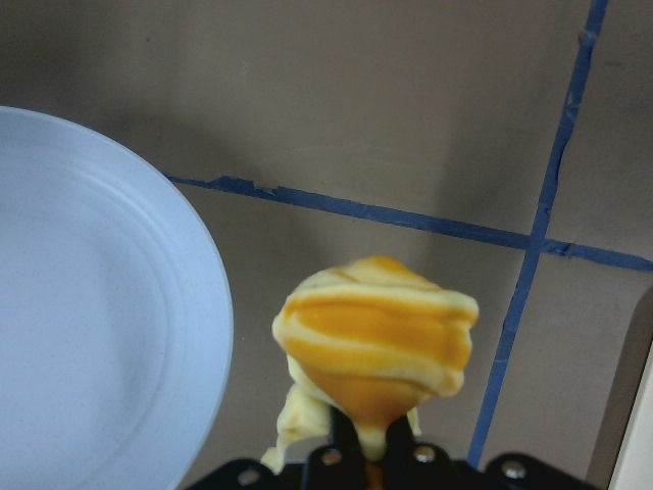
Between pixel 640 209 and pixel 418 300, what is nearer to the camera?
pixel 418 300

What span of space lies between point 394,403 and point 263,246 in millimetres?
192

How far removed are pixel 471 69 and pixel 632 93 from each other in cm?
10.2

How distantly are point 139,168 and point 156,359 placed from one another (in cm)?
11.8

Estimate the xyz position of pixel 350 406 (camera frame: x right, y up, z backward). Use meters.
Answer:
(0.006, -0.043, -0.128)

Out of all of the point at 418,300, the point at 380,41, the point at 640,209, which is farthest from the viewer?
the point at 640,209

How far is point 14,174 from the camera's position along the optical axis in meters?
0.277

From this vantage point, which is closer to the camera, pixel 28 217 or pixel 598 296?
pixel 28 217

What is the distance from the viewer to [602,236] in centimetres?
31.0

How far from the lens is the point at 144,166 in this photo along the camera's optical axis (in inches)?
10.33

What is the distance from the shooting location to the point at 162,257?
0.930 ft

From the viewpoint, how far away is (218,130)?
29.1 centimetres

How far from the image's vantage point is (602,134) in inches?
11.69

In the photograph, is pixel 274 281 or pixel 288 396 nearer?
pixel 288 396

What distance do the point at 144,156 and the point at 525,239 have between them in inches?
9.78

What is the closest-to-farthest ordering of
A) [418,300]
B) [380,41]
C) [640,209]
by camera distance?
[418,300] < [380,41] < [640,209]

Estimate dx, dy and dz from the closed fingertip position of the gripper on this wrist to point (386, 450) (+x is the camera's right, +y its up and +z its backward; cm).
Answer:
(0.4, 0.1, 2.9)

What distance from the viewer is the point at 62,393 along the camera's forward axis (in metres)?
0.297

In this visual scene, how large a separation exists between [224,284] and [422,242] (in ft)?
0.422

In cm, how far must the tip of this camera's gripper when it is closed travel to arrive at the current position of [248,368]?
17.5

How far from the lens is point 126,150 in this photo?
26.0 centimetres

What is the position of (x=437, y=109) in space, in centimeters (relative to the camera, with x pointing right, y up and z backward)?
(6.7, 8.4, -29.2)

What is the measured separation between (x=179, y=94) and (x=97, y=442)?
22.2 centimetres

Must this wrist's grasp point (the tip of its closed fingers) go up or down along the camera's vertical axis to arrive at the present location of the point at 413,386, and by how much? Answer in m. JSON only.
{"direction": "up", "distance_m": 0.020}

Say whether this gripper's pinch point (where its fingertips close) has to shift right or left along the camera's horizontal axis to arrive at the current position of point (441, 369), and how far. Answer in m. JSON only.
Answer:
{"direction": "right", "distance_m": 0.018}

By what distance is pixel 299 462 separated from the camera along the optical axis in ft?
0.391

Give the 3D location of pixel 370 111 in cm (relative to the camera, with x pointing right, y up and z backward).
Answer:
(2.6, 8.3, -29.1)
